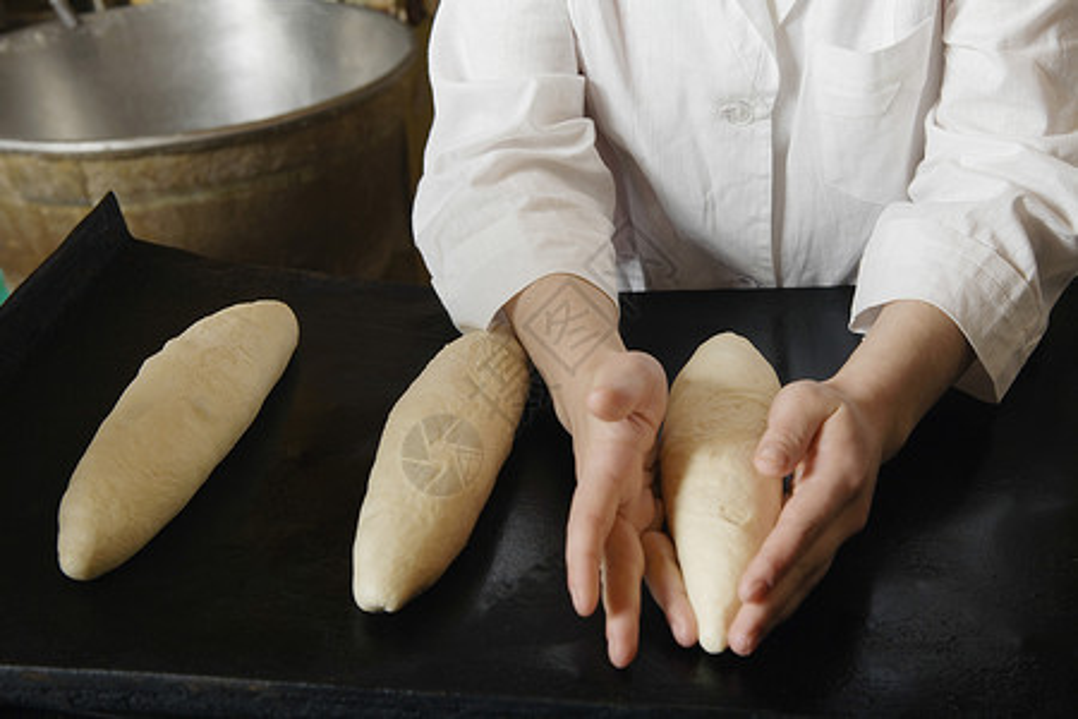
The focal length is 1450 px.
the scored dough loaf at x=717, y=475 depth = 37.1 inches
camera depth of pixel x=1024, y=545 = 36.4 inches
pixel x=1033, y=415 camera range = 41.0 inches
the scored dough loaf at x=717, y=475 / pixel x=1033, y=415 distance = 10.3 inches
